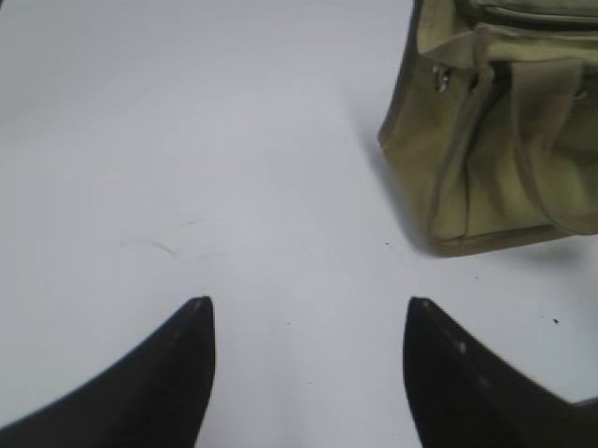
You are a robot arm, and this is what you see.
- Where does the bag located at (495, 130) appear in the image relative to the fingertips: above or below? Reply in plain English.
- The bag located at (495, 130) appears above the fingertips in the image.
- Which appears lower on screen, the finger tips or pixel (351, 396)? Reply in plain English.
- In the photo, pixel (351, 396) appears lower than the finger tips.
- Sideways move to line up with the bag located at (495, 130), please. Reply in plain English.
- Roughly 141 millimetres to the right for the bag located at (495, 130).
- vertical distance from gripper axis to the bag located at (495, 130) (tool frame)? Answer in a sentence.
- It's 7 millimetres up.
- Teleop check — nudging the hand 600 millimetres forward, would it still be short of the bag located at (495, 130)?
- no
